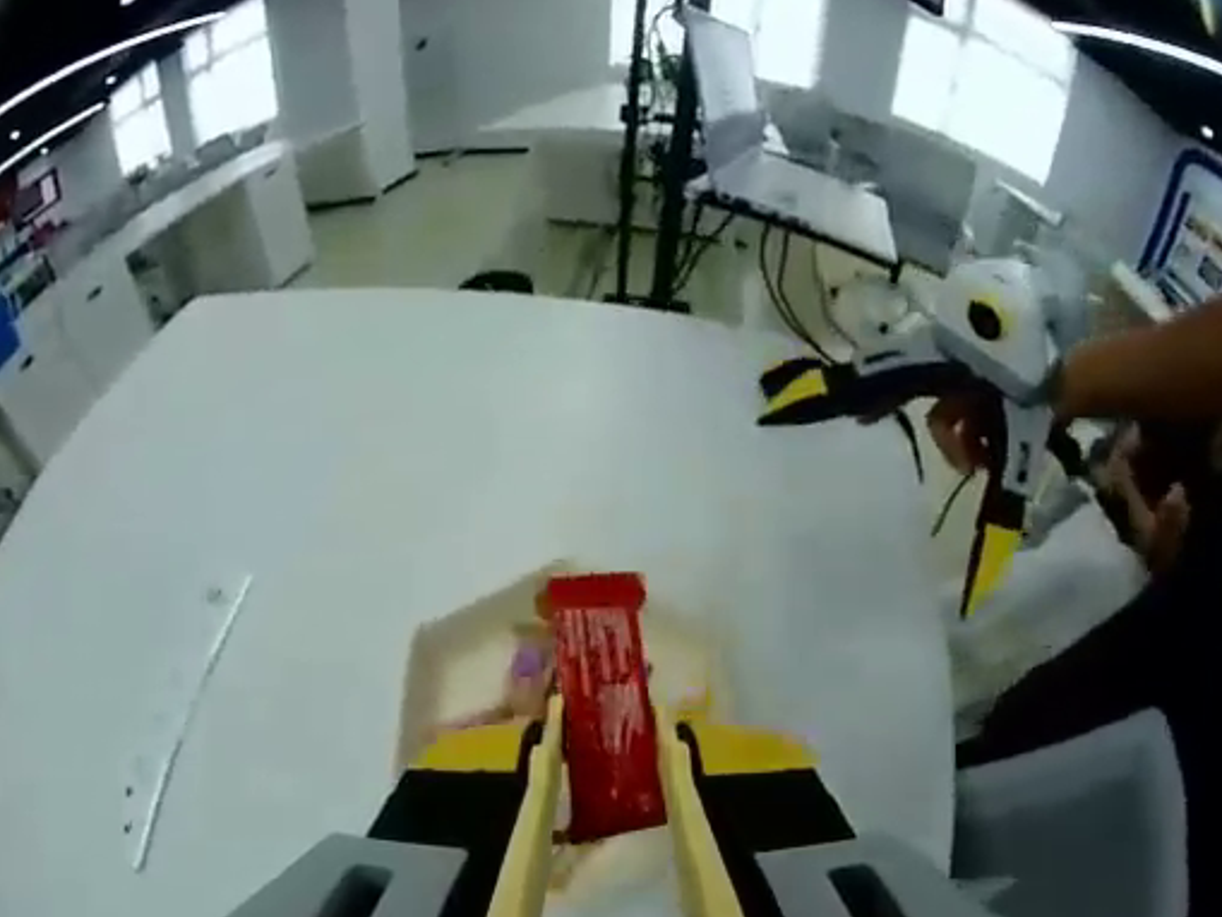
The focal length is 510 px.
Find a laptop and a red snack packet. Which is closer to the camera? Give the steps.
Laptop: at (747, 181), depth: about 56.9 cm
Red snack packet: at (594, 608), depth: about 15.6 cm
Depths: 15.6 < 56.9
Closer: red snack packet
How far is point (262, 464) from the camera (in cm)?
43.0
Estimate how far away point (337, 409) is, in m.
0.479
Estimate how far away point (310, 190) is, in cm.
296.5
